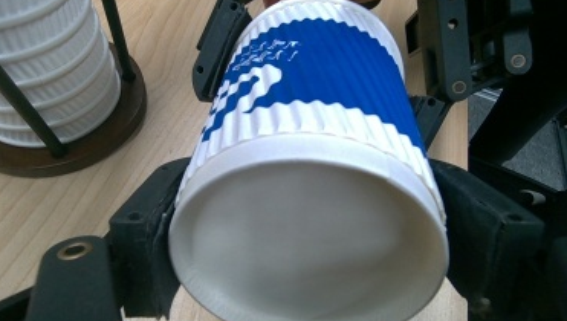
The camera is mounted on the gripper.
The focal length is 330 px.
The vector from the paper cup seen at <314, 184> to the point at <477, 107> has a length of 1.35 m.
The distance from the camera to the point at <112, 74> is 0.19 m.
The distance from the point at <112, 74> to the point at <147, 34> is 0.08 m.
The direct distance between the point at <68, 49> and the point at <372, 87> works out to 0.14 m.
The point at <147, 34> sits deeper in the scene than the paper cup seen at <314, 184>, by 0.19 m.
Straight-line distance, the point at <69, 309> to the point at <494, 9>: 0.16 m.
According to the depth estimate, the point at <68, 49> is 0.14 m from the camera.
